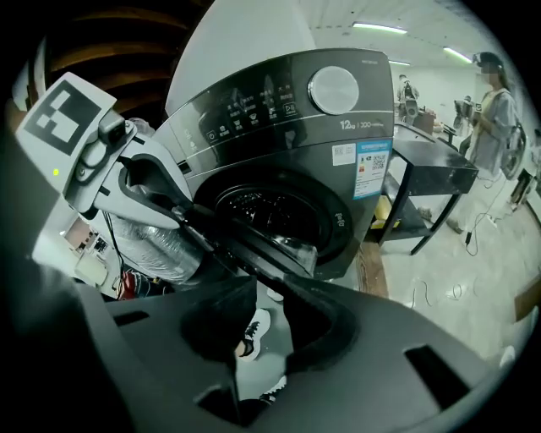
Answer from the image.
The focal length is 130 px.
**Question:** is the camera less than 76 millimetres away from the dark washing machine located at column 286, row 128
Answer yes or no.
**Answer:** no

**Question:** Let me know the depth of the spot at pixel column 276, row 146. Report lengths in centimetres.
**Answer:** 18.8 centimetres

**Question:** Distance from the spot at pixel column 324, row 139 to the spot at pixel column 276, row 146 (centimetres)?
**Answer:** 7.4 centimetres

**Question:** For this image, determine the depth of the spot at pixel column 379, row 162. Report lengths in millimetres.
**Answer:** 170 millimetres

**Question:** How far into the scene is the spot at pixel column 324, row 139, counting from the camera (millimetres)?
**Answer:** 166 millimetres

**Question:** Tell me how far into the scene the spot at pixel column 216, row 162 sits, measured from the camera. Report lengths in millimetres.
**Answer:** 227 millimetres

